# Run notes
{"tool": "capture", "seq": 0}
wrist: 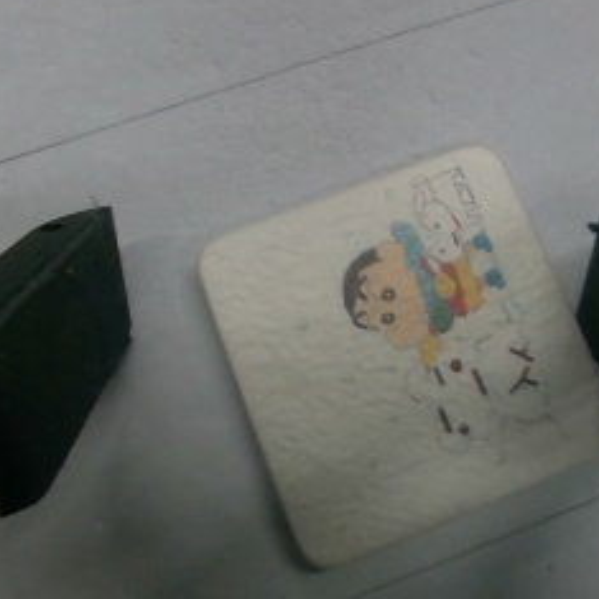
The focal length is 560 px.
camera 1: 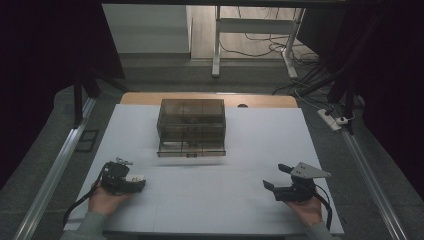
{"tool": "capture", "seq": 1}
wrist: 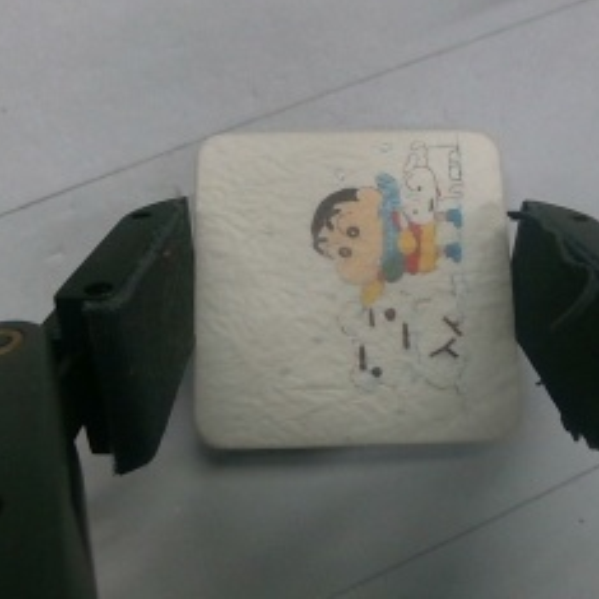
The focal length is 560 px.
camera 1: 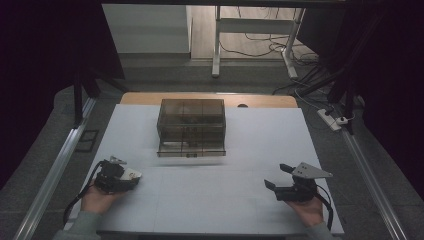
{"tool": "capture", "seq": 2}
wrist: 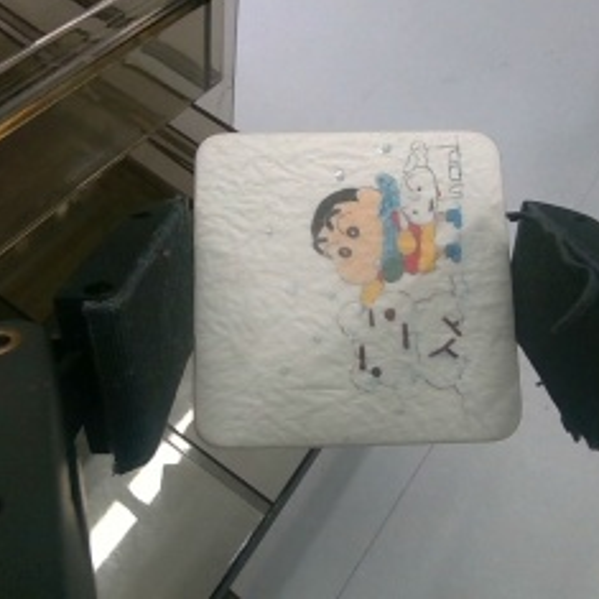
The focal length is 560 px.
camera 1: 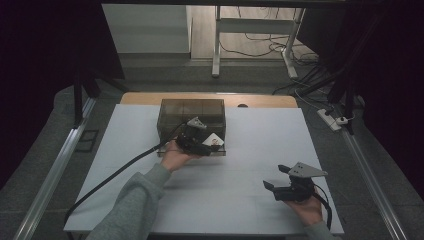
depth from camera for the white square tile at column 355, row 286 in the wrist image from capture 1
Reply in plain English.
10cm from the camera.

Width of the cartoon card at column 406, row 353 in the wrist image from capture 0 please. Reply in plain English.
About 6cm across.

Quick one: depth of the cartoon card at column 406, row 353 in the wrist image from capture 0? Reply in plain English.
Around 9cm.

